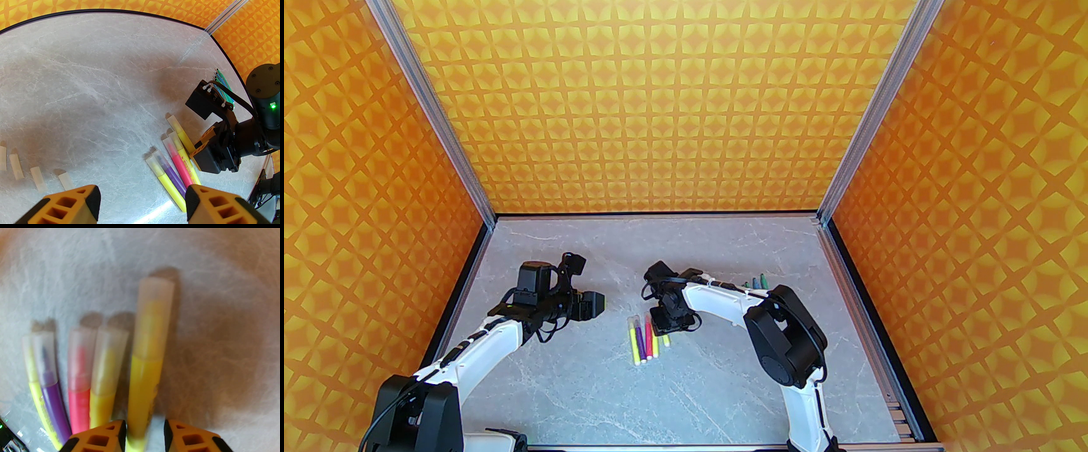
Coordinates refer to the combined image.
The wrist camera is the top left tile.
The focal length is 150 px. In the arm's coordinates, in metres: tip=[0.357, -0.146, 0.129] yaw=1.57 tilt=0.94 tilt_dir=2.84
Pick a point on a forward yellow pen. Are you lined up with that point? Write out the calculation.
Forward yellow pen: at (181, 136)
Where the gripper would land if it went straight down: (101, 180)
Offset right in the image: about 0.143 m
Offset up in the image: about 0.078 m
Image right, in the arm's axes = (cos(yaw), sin(yaw)) = (cos(1.57), sin(1.57)) = (0.001, 1.000)
Image up, in the arm's axes = (-sin(yaw), cos(yaw)) = (-1.000, 0.001)
Move = offset right * image right + offset up * image up = 0.143 * (0.001, 1.000) + 0.078 * (-1.000, 0.001) = (-0.078, 0.143) m
Target = tip + move = (0.357, -0.146) + (-0.078, 0.143) = (0.279, -0.003) m
Distance to move = sqrt((-0.078)^2 + 0.143^2) = 0.163 m
Lined up (within 0.02 m)? 0.163 >= 0.02, so no
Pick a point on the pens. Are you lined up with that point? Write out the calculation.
Pens: at (174, 177)
Where the gripper would land if it went straight down: (101, 180)
Offset right in the image: about 0.118 m
Offset up in the image: about 0.002 m
Image right, in the arm's axes = (cos(yaw), sin(yaw)) = (cos(1.57), sin(1.57)) = (0.001, 1.000)
Image up, in the arm's axes = (-sin(yaw), cos(yaw)) = (-1.000, 0.001)
Move = offset right * image right + offset up * image up = 0.118 * (0.001, 1.000) + 0.002 * (-1.000, 0.001) = (-0.002, 0.118) m
Target = tip + move = (0.357, -0.146) + (-0.002, 0.118) = (0.355, -0.028) m
Distance to move = sqrt((-0.002)^2 + 0.118^2) = 0.118 m
Lined up (within 0.02 m)? 0.118 >= 0.02, so no
